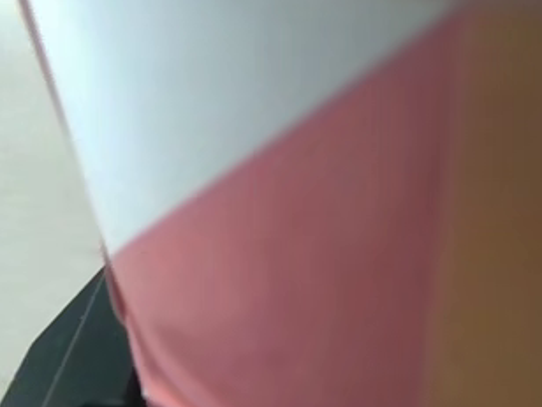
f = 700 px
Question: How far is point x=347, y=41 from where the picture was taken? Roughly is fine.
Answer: about 0.04 meters

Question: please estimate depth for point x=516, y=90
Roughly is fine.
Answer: about 0.04 meters

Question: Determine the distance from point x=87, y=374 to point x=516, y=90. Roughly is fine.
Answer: about 0.05 meters

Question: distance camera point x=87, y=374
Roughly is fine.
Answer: about 0.07 meters

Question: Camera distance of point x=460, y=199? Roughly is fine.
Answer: about 0.04 meters

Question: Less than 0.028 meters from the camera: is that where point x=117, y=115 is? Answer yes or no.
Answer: no

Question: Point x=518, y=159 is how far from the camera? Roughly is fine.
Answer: about 0.04 meters

